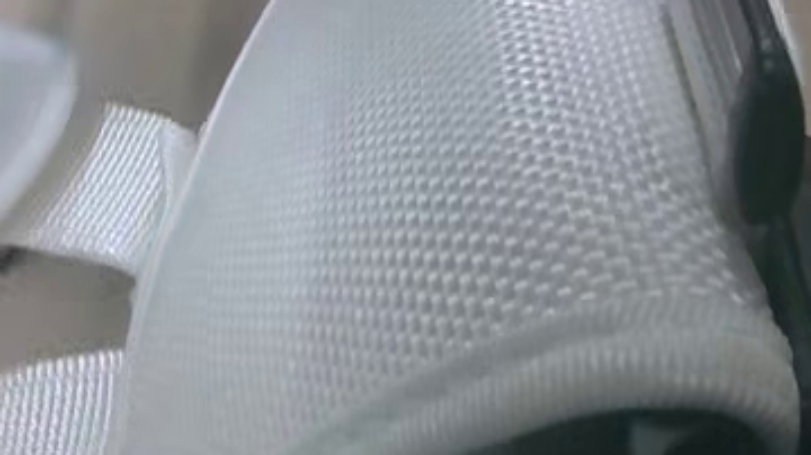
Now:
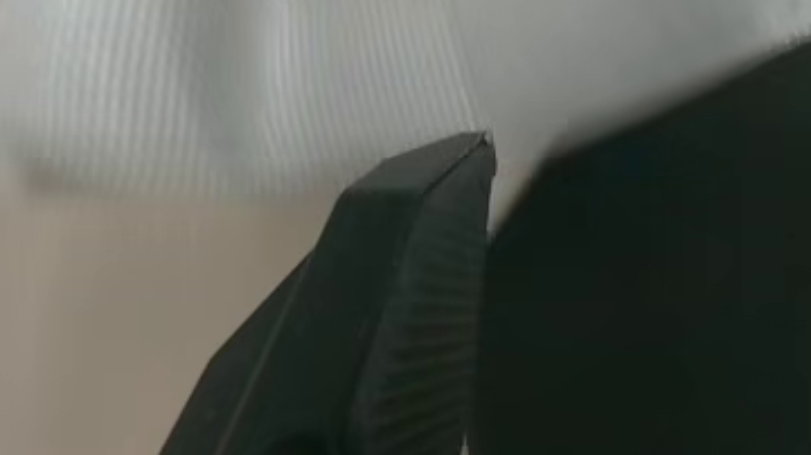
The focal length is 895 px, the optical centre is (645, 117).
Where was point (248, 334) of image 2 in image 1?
on the gripper
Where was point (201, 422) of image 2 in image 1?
on the gripper
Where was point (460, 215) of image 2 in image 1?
on the gripper
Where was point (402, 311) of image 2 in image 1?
on the gripper
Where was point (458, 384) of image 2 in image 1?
on the gripper
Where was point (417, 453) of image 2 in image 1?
on the gripper
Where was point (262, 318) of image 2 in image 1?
on the gripper
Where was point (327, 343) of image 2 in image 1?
on the gripper
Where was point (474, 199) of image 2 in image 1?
on the gripper
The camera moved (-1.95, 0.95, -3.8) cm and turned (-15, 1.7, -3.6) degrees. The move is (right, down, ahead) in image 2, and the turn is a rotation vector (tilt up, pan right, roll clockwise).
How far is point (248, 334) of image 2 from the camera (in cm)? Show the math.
In image 1: it moves with the camera, so can't triangulate
Depth by eye ≈ 6.6 cm
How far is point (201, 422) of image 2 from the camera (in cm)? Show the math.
In image 1: it moves with the camera, so can't triangulate
Depth by eye ≈ 6.0 cm
